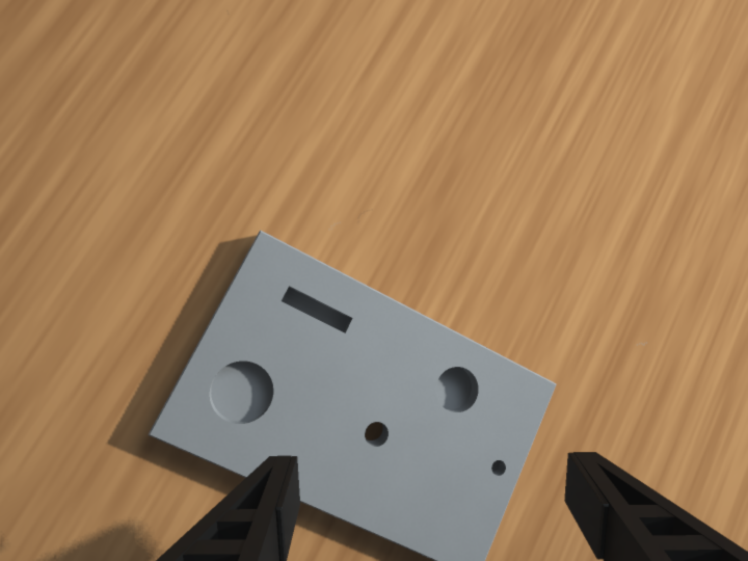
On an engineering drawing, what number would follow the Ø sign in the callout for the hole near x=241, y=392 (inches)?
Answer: around 0.7 in
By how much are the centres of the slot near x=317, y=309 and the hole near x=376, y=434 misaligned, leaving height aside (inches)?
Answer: around 1.7 in
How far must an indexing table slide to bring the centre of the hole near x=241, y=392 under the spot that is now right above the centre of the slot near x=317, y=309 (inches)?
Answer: around 1.3 in
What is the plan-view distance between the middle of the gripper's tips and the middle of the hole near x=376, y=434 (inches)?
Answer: around 0.1 in
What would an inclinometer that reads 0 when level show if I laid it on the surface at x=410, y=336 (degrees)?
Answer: around 0°
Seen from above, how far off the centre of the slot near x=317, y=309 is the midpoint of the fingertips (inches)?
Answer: around 1.7 in
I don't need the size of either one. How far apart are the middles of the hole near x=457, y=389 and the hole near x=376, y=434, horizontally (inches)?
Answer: around 1.2 in
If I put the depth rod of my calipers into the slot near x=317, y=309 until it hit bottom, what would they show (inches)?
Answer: around 0.2 in
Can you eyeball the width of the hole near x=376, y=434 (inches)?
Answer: around 0.3 in
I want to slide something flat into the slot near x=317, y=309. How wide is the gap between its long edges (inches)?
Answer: around 0.2 in
